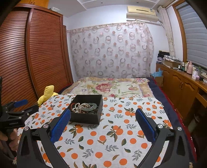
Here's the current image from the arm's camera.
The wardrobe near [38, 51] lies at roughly 2.2ft from the camera.
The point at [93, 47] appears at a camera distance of 6.4ft.
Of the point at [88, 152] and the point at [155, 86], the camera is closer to the point at [88, 152].
